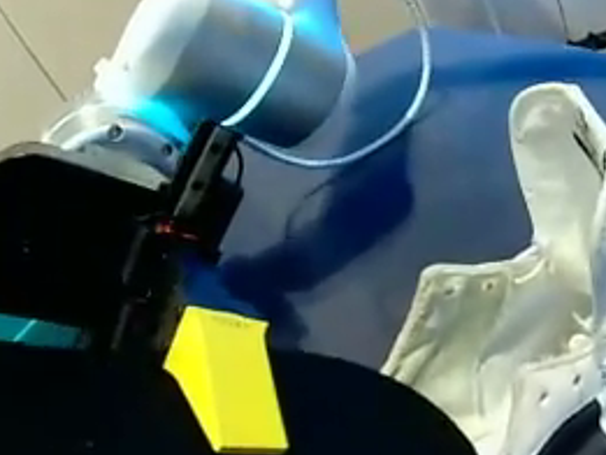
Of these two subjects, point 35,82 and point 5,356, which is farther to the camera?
point 35,82

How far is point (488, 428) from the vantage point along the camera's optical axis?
0.654ft

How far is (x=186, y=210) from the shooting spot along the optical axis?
181mm

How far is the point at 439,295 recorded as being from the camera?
0.183 metres

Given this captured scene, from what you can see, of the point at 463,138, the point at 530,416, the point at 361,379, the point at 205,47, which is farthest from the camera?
the point at 463,138

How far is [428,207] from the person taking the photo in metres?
0.437

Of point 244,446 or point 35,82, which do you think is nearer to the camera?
point 244,446

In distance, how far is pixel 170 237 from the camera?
0.175m

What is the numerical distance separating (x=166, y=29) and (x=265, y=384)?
0.243m

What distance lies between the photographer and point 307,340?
1.236 ft

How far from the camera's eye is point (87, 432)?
0.304 ft

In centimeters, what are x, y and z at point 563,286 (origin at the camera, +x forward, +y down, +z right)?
(17.9, 2.0, 10.5)

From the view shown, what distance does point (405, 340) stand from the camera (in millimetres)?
191

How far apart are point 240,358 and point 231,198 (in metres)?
0.077

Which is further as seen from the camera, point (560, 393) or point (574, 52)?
point (574, 52)

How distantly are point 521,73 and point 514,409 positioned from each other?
1.868 ft

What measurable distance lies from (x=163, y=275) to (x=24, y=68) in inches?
97.20

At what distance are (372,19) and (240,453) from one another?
2223mm

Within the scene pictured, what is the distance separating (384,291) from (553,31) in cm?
254.3

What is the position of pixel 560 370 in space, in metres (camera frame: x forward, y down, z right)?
(0.136, 0.043, 0.082)

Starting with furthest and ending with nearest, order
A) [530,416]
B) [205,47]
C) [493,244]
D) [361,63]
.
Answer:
[361,63] > [493,244] > [205,47] > [530,416]

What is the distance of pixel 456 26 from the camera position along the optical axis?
215.7 centimetres

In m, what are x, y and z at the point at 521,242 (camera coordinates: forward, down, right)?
(0.344, 0.006, 0.162)
